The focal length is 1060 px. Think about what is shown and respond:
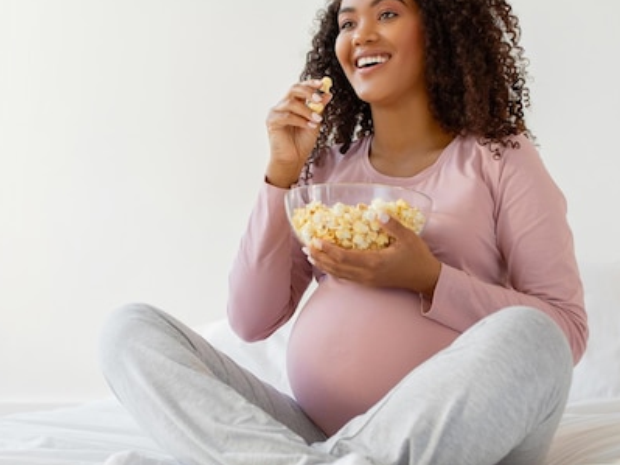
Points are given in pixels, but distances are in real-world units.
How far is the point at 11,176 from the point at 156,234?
1.23ft

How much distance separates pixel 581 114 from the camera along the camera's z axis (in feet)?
7.78

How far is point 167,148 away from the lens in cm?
250

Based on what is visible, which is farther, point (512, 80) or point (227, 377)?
point (512, 80)

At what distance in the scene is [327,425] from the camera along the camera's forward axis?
1.42 meters

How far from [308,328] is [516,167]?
382 mm

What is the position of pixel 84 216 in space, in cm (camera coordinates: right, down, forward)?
(-53, -4, 250)

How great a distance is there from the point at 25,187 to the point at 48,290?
25cm

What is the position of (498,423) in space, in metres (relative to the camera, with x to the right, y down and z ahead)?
(0.19, 0.19, 1.07)

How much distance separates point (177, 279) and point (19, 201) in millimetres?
424

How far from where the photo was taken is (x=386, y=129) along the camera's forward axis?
1.66m

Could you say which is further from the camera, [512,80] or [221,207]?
[221,207]

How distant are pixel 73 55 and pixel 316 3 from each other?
59 cm

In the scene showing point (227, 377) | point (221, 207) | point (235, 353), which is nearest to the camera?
point (227, 377)

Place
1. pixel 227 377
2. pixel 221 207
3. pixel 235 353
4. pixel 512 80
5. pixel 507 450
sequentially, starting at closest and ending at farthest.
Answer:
pixel 507 450, pixel 227 377, pixel 512 80, pixel 235 353, pixel 221 207

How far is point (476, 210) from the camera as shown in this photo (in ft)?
4.92

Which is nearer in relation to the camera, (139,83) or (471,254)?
(471,254)

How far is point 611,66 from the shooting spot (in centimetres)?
237

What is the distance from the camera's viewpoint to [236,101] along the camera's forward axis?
2492 mm

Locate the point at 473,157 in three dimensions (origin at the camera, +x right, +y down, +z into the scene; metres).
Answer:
(0.24, -0.11, 1.57)

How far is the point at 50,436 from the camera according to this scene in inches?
60.4

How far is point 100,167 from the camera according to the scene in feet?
8.23
